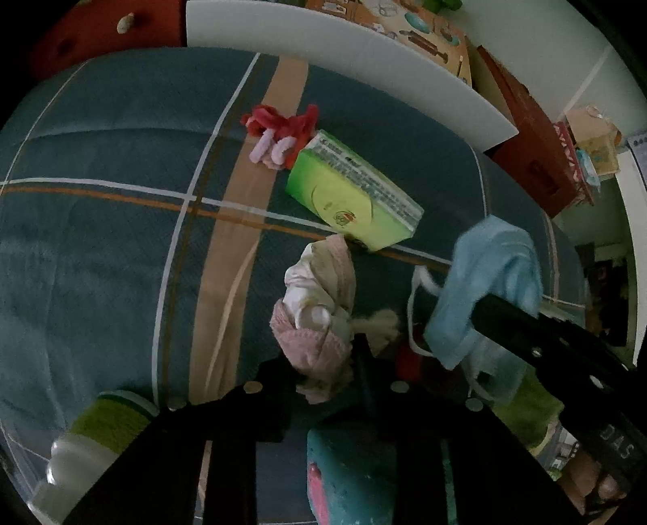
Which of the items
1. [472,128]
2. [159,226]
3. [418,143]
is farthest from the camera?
[472,128]

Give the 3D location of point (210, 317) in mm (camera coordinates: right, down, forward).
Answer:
(-57, 20, 117)

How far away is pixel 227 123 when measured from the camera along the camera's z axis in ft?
0.416

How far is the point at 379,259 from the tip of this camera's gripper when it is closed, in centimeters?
6.2

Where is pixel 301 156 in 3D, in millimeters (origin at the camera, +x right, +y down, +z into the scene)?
(-9, -52, 97)

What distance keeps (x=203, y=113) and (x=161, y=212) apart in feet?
0.237

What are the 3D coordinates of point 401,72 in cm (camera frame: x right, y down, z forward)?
(7.9, -20.6, 17.6)

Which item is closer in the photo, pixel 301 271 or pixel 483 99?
pixel 301 271

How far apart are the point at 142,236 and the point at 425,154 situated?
214mm

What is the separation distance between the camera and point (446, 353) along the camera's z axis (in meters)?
0.114

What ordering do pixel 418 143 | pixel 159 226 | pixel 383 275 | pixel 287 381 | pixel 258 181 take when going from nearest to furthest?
pixel 287 381 < pixel 159 226 < pixel 258 181 < pixel 383 275 < pixel 418 143

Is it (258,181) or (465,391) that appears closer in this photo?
(258,181)

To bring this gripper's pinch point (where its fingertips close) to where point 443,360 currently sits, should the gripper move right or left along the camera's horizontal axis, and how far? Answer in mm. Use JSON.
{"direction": "right", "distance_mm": 65}

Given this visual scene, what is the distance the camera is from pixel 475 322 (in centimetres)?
9.8

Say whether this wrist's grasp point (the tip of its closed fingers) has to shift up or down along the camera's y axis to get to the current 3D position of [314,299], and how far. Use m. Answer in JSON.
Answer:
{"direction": "up", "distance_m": 0.025}

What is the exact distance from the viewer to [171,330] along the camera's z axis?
0.357ft

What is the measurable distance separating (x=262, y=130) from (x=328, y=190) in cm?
5.8

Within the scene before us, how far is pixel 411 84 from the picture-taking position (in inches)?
7.41

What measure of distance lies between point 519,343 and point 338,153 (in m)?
0.113

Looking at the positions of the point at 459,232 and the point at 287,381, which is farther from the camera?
the point at 459,232

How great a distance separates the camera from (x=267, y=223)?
13.1cm

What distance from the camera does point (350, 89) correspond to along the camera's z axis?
0.164 m

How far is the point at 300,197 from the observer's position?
0.428ft

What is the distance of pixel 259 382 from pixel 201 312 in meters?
0.053

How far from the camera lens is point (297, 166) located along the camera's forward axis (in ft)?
0.346

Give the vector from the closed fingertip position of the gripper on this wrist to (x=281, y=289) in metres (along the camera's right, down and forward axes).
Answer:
(-0.021, -0.028, 0.001)

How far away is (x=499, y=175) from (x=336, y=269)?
26.4 centimetres
